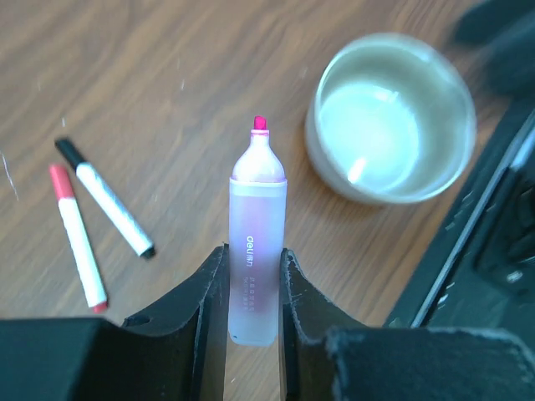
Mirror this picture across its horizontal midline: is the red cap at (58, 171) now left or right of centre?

left

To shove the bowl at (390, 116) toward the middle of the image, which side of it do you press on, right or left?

right

